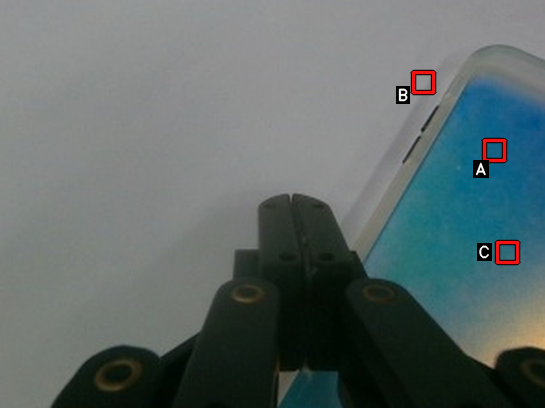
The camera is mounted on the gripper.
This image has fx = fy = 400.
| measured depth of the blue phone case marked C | 0.118 m |
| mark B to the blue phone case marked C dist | 0.061 m |
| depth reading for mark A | 0.129 m |
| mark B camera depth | 0.137 m |
